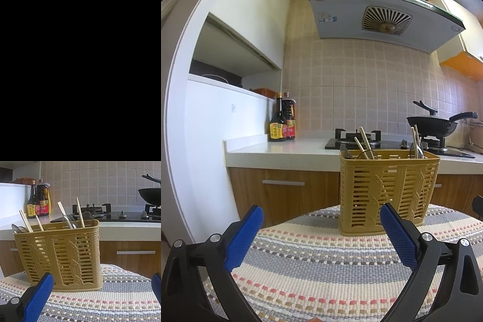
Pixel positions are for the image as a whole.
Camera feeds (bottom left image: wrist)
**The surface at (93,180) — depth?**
Around 89.3 centimeters.

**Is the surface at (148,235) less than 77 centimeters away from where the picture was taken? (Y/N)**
Y

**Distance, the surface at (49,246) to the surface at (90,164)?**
Roughly 87.7 centimeters.

